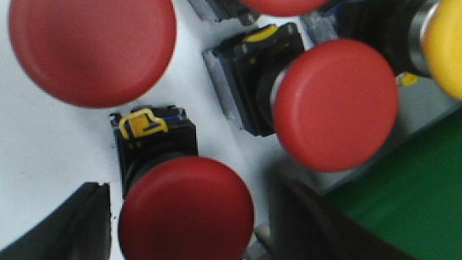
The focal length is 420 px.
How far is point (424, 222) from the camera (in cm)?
14.1
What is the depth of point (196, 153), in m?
0.16
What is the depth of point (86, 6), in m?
0.09
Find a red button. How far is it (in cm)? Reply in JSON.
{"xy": [93, 20], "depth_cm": 9.4}
